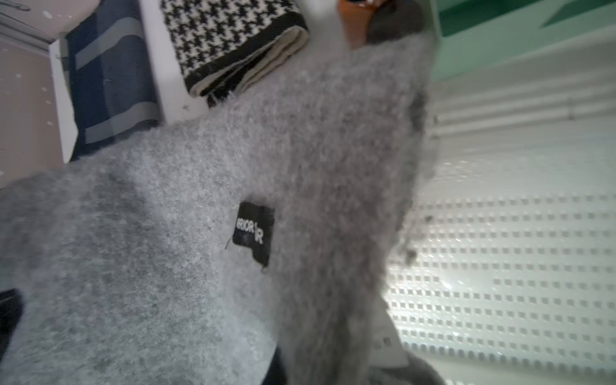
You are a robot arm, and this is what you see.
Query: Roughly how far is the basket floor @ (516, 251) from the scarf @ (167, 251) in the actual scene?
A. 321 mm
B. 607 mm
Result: A
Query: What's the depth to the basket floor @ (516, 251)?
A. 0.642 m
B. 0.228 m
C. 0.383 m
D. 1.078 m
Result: B
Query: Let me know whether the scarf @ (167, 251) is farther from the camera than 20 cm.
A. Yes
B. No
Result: B
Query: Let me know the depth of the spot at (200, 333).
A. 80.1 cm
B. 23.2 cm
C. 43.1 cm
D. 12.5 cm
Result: D
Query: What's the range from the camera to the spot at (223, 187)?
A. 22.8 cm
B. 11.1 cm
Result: B
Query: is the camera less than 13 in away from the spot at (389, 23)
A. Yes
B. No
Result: A
